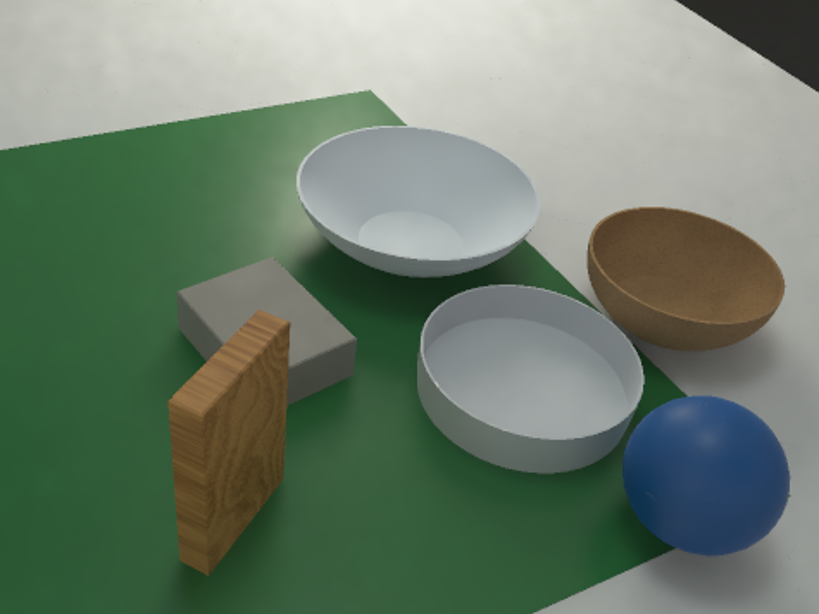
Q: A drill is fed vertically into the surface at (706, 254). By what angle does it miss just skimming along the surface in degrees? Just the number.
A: 29
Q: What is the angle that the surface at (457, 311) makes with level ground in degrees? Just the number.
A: 88
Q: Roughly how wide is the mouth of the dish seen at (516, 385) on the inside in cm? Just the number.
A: 10.8
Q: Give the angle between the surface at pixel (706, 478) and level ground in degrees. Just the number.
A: 49
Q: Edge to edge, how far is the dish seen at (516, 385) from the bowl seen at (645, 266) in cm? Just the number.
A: 0.7
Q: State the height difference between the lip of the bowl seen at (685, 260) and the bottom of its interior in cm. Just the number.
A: 3.6
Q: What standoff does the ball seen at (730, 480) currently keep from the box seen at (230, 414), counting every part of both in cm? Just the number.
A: 14.6
